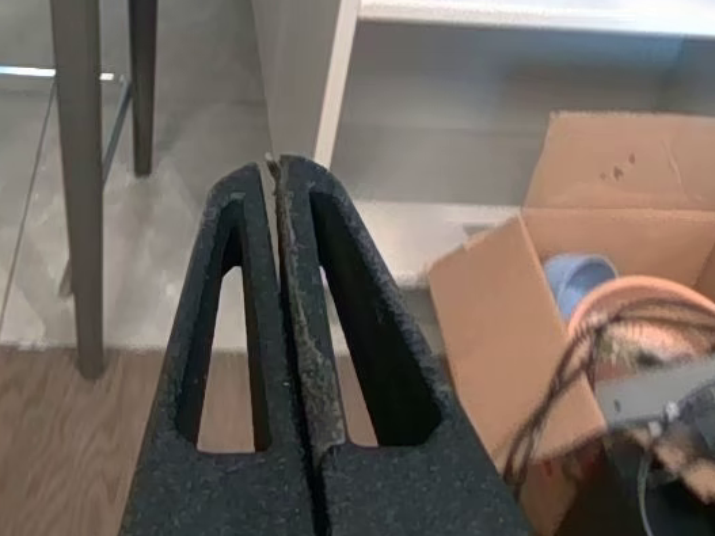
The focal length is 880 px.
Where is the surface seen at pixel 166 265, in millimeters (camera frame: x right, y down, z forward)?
(-279, -4, 1240)

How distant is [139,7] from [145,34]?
0.150 ft

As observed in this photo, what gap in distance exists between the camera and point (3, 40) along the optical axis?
166.9 centimetres

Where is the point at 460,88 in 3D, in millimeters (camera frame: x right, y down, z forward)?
(152, -278, 1378)

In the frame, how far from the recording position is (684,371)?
92.6 cm

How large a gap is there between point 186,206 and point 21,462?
20.48 inches

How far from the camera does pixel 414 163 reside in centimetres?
132.8

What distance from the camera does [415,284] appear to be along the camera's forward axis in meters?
1.127

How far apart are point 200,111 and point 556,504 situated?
975mm

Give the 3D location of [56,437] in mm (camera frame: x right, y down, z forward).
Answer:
(-352, 198, 986)

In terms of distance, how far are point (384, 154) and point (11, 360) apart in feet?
2.046

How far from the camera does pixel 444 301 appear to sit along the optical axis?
1.056 meters

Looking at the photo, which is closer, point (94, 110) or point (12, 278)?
point (94, 110)

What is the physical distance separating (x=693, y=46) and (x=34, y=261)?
1.008m

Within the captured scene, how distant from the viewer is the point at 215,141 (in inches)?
59.08

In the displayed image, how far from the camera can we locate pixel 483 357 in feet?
3.169

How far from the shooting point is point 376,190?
4.172 feet

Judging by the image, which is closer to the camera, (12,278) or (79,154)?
(79,154)

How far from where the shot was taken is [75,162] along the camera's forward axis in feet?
2.819

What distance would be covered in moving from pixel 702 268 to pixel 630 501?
50.9cm
